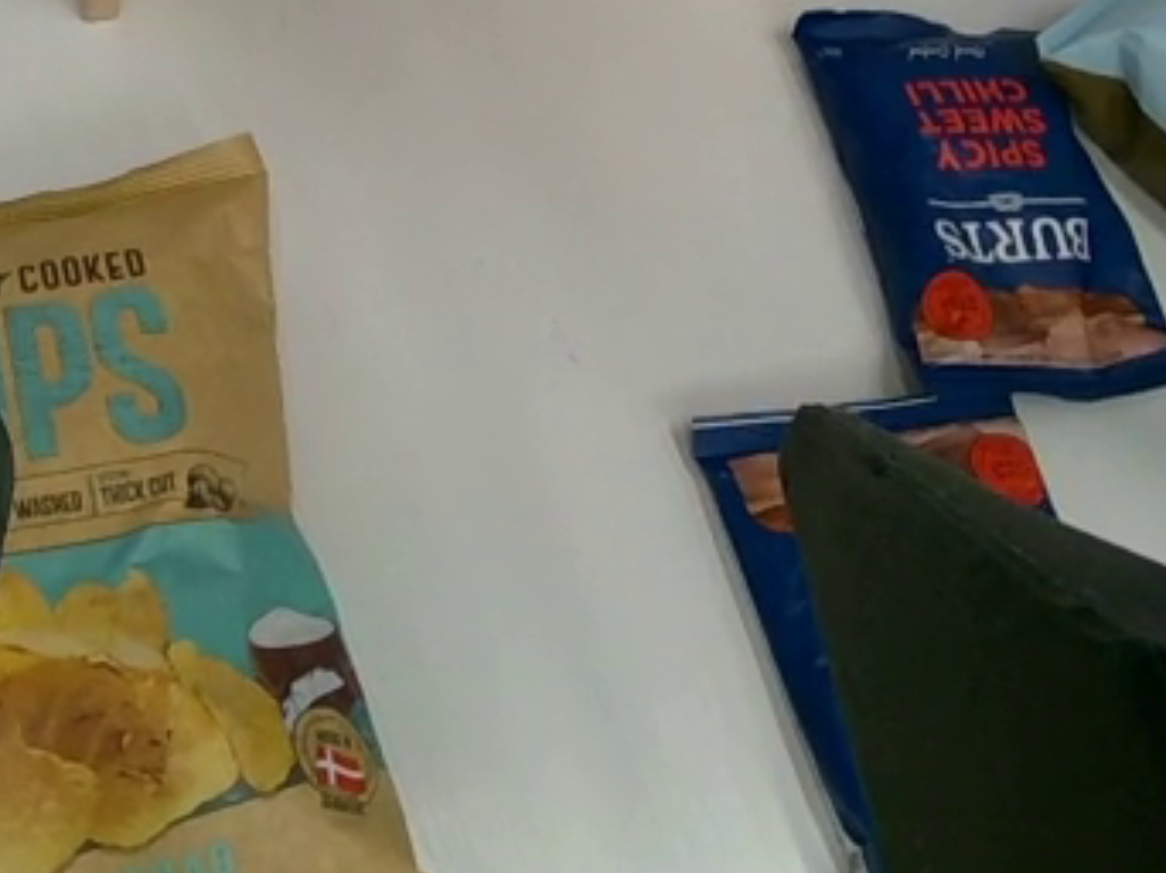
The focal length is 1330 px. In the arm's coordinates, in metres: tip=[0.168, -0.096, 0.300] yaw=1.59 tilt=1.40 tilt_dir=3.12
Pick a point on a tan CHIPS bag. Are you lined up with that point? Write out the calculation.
Tan CHIPS bag: at (165, 854)
Where the gripper would land if it went straight down: (237, 786)
Offset right in the picture ~ -0.016 m
Offset up in the picture ~ -0.016 m
Picture right, in the arm's axes = (cos(yaw), sin(yaw)) = (cos(1.59), sin(1.59)) = (-0.019, 1.000)
Picture up, in the arm's axes = (-sin(yaw), cos(yaw)) = (-1.000, -0.019)
Move = offset right * picture right + offset up * picture up = -0.016 * (-0.019, 1.000) + (-0.016) * (-1.000, -0.019) = (0.016, -0.016) m
New position = tip + move = (0.168, -0.096) + (0.016, -0.016) = (0.184, -0.112) m
Length of the move = sqrt(0.016**2 + (-0.016)**2) = 0.023 m
Lined up (within 0.02 m)? 0.023 >= 0.02, so no
